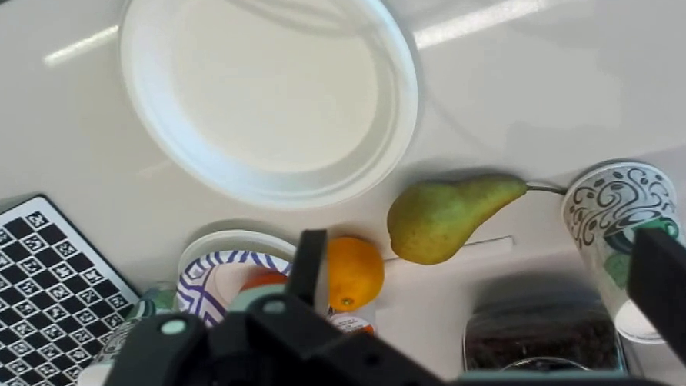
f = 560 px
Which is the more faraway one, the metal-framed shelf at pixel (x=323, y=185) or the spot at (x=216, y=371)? Not in the image
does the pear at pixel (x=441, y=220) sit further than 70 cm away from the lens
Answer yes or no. No
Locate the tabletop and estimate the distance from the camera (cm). (x=557, y=94), 40.2 cm
